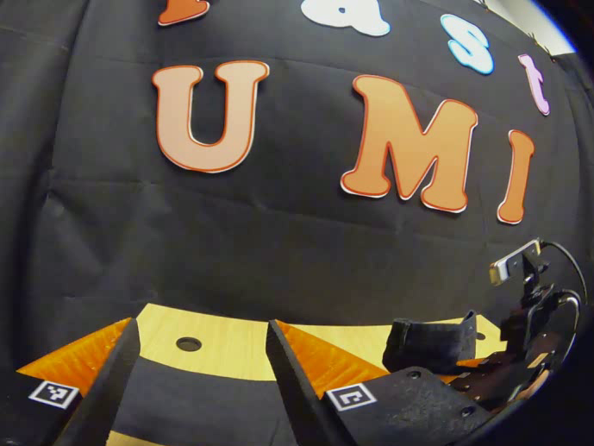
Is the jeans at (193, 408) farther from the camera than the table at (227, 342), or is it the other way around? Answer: table
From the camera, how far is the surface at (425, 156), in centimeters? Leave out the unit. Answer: 63.2
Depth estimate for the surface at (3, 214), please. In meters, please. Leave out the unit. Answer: 0.357
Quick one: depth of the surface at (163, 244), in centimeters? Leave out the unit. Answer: 66.4
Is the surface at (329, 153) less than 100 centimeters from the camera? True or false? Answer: True.
